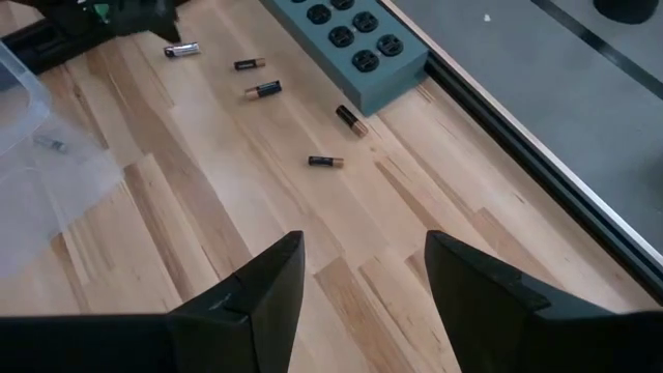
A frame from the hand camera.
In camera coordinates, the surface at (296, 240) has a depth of 9.5 cm.
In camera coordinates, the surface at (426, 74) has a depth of 45.5 cm.
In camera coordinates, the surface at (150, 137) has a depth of 44.3 cm.
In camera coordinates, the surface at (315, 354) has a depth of 33.9 cm.
